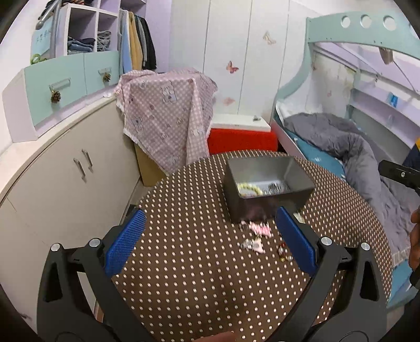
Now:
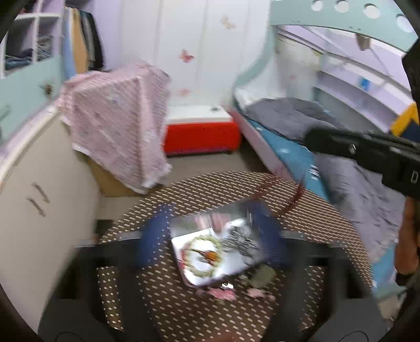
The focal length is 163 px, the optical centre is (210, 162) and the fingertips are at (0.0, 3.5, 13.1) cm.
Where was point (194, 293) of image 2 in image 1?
[236, 226]
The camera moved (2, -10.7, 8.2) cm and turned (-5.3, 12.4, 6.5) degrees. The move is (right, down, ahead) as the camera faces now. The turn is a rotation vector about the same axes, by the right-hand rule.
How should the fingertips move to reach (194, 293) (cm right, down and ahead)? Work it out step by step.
Same point in image 1: (236, 226)
Lens distortion: too large to triangulate
Estimated depth ≈ 17.2 cm
Right of the camera ≈ -2.4 cm
Down from the camera ≈ 18.2 cm
Offset = (right, down, depth) - fingertips = (-2.4, 18.2, 17.2) - (0.0, 3.5, 13.1) = (-2.4, 14.7, 4.1) cm
If I closed now, would that point be between the fingertips? no
